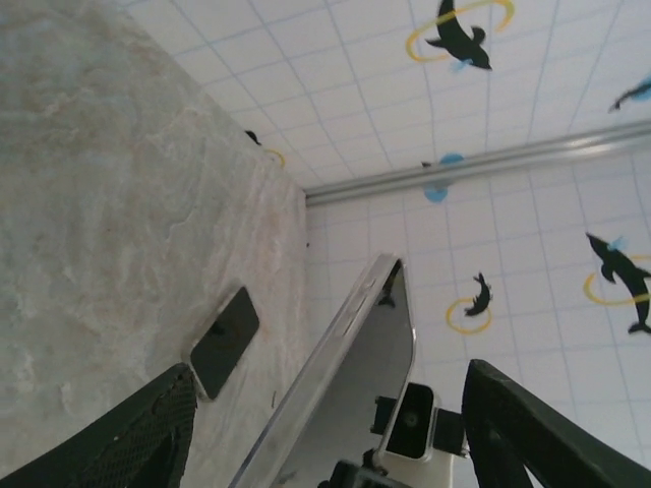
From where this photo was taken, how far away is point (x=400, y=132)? Looks like 69.9 cm.
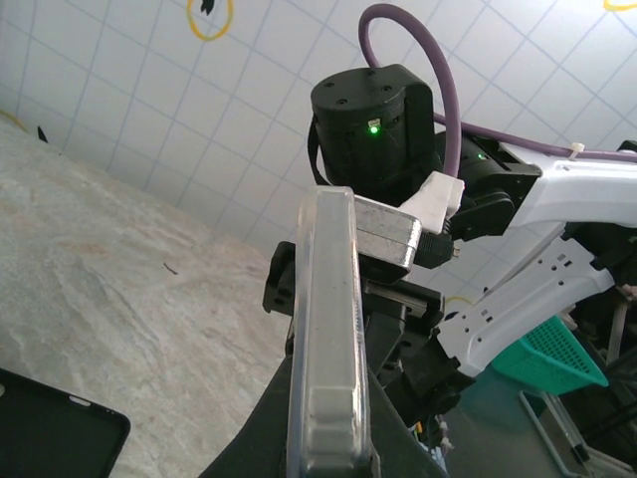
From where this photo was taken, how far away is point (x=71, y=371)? Looks like 37.4 cm.
